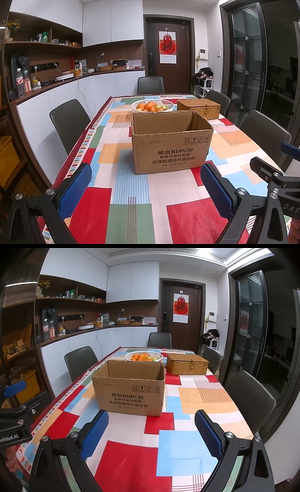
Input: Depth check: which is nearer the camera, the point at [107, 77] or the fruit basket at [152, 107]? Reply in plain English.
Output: The fruit basket at [152, 107] is closer.
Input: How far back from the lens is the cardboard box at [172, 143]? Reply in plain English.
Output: Estimated at 35 cm.
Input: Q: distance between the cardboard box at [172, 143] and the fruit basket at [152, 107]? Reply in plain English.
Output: About 41 cm apart.
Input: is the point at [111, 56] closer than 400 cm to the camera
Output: yes
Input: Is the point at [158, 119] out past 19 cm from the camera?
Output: yes
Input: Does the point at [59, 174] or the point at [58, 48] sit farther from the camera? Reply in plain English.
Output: That's the point at [58, 48].
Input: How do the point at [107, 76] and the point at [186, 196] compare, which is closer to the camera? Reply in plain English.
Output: The closer one is the point at [186, 196].
